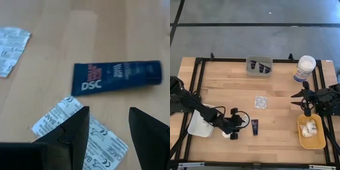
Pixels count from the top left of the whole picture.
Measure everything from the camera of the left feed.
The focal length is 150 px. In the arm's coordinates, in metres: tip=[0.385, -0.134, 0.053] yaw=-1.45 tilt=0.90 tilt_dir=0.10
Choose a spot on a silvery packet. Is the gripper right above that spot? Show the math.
Silvery packet: pixel (103, 145)
Going straight down, the gripper lands at: (103, 133)
Gap right in the picture ≈ 0.001 m
Gap up in the picture ≈ -0.011 m
Picture right, in the arm's axes = (cos(yaw), sin(yaw)) = (cos(-1.45), sin(-1.45)) = (0.121, -0.993)
Picture up, in the arm's axes = (-sin(yaw), cos(yaw)) = (0.993, 0.121)
Move = gap right × picture right + gap up × picture up = 0.001 × (0.121, -0.993) + (-0.011) × (0.993, 0.121) = (-0.011, -0.002) m
Target = tip + move = (0.385, -0.134) + (-0.011, -0.002) = (0.374, -0.136) m
Distance to move = √((-0.011)² + (-0.002)²) = 0.011 m
Lined up (within 0.02 m)? 0.011 < 0.02, so yes
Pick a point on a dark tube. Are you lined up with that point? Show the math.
Dark tube: pixel (117, 78)
Going straight down, the gripper lands at: (103, 133)
Gap right in the picture ≈ 0.016 m
Gap up in the picture ≈ 0.056 m
Picture right, in the arm's axes = (cos(yaw), sin(yaw)) = (cos(-1.45), sin(-1.45)) = (0.121, -0.993)
Picture up, in the arm's axes = (-sin(yaw), cos(yaw)) = (0.993, 0.121)
Move = gap right × picture right + gap up × picture up = 0.016 × (0.121, -0.993) + 0.056 × (0.993, 0.121) = (0.058, -0.009) m
Target = tip + move = (0.385, -0.134) + (0.058, -0.009) = (0.443, -0.143) m
Distance to move = √(0.058² + (-0.009)²) = 0.059 m
Lined up (within 0.02 m)? 0.059 ≥ 0.02, so no
